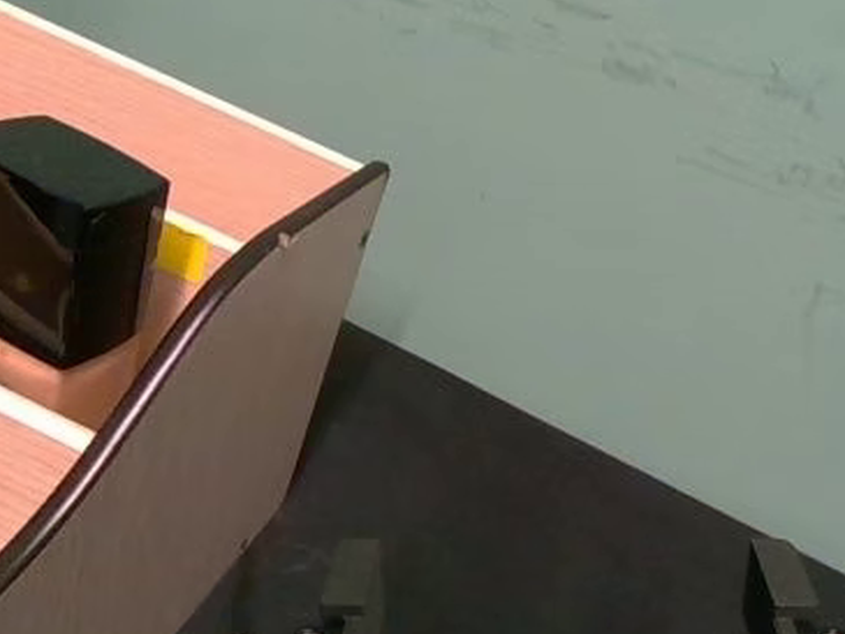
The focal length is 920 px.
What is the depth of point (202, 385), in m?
0.201
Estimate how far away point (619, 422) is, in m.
0.435
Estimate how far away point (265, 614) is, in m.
0.284
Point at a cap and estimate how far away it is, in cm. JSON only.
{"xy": [52, 216], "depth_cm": 17.9}
